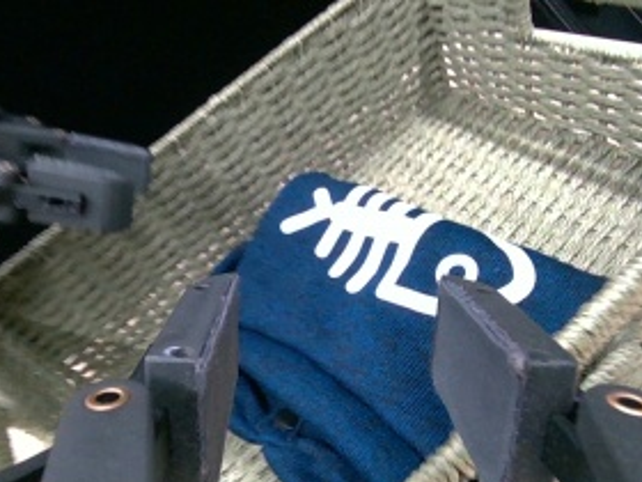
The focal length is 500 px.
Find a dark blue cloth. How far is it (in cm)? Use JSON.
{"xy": [340, 411], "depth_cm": 22.8}
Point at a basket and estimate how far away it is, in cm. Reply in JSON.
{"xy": [583, 143], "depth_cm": 33.1}
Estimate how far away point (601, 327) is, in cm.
14.5
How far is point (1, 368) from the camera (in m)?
0.275
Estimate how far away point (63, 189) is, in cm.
19.6
